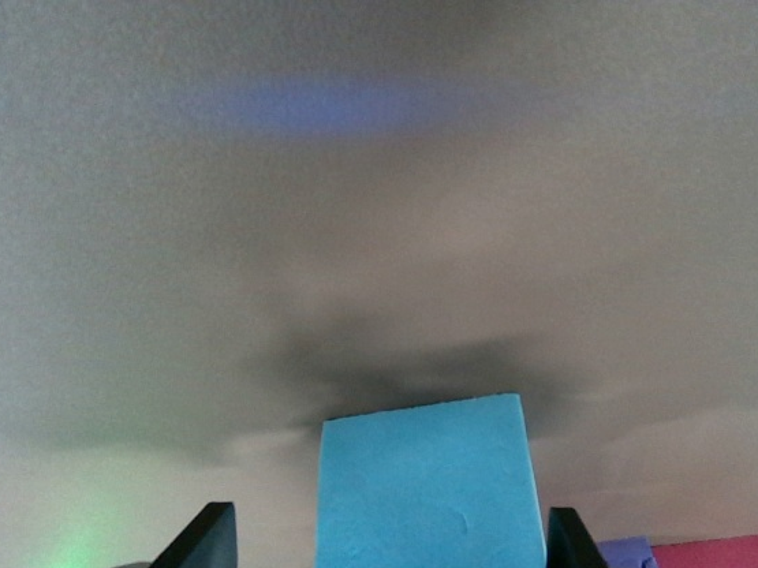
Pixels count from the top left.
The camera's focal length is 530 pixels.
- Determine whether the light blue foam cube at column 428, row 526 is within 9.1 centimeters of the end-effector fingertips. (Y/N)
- Y
